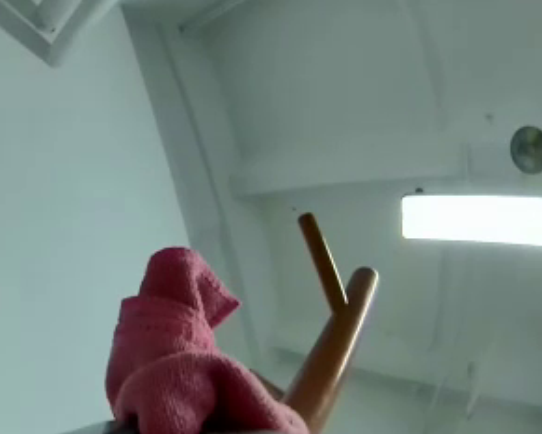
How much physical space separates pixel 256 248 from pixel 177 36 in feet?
4.702

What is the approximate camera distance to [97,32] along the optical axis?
3.112 feet

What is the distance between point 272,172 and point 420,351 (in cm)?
152.3

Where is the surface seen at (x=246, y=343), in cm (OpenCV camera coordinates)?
(-14.3, 93.8, 197.3)

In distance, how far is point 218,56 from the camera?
1.765 m

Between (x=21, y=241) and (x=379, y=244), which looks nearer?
(x=21, y=241)

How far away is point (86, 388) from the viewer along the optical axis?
2.561ft

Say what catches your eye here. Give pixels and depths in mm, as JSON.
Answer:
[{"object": "cloth", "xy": [170, 371], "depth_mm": 83}]

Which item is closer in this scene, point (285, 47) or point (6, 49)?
point (6, 49)

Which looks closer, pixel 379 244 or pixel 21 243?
pixel 21 243

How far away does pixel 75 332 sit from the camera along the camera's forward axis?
779mm

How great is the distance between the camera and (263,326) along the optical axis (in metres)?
2.134

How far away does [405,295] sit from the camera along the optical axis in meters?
1.739

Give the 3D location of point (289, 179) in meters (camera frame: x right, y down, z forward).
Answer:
(0.117, -0.230, 1.825)

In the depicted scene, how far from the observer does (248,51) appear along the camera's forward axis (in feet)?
5.493

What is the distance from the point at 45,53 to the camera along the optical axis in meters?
0.741

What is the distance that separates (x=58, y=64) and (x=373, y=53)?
54.48 inches

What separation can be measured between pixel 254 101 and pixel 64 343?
5.522 ft
